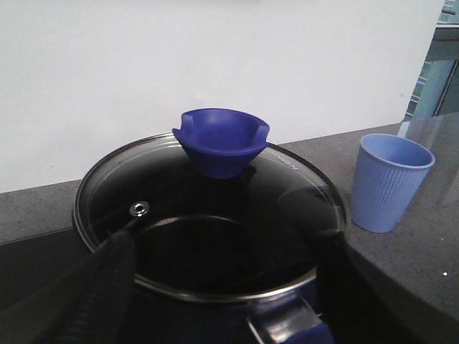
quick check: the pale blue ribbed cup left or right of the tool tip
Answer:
I'd say right.
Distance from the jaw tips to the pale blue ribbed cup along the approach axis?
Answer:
Approximately 0.255 m.
